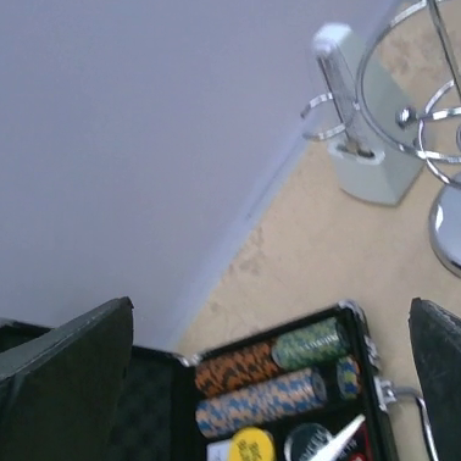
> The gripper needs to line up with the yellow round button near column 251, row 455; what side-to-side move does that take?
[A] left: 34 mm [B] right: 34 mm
[A]
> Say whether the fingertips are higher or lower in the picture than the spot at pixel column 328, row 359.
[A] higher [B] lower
[A]
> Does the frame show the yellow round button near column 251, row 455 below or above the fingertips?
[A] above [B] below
[B]
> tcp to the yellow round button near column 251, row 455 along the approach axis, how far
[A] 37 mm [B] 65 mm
[B]
